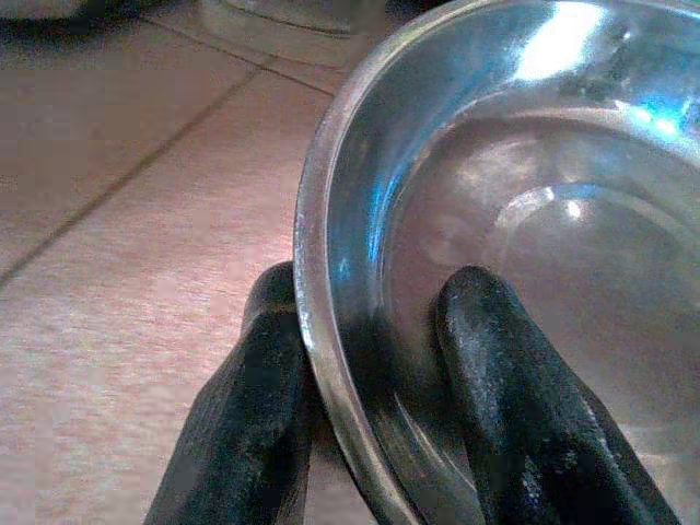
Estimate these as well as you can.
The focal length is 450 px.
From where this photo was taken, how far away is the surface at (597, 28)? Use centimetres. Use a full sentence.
By my estimate, the surface at (597, 28) is 13.2 cm from the camera.
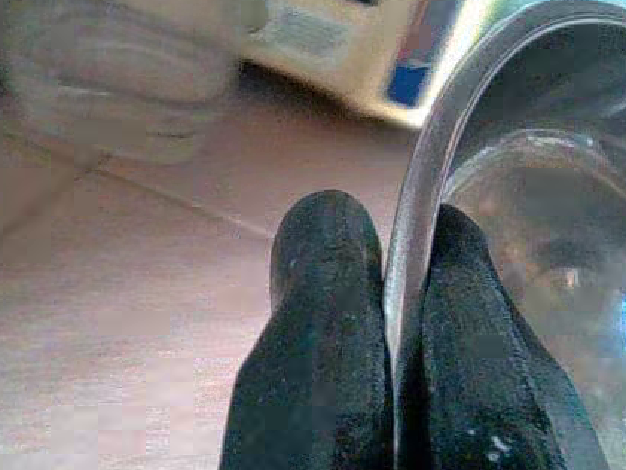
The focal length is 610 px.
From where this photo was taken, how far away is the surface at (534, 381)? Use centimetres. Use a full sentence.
By my estimate, the surface at (534, 381) is 6.0 cm from the camera.
